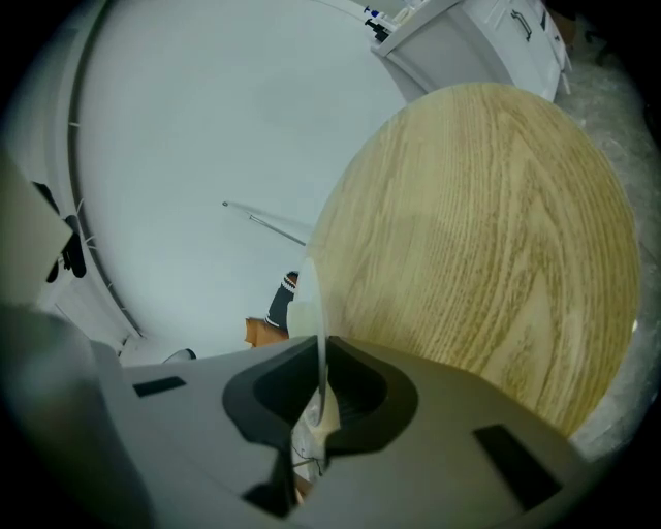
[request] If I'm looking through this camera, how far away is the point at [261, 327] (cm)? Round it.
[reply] roughly 135 cm
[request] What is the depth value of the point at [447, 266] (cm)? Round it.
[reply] roughly 10 cm
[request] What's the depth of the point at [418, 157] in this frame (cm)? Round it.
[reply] roughly 16 cm
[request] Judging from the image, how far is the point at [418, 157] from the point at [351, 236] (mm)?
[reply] roughly 152 mm
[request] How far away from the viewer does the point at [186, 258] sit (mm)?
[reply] roughly 903 mm
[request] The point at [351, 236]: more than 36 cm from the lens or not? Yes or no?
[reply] no
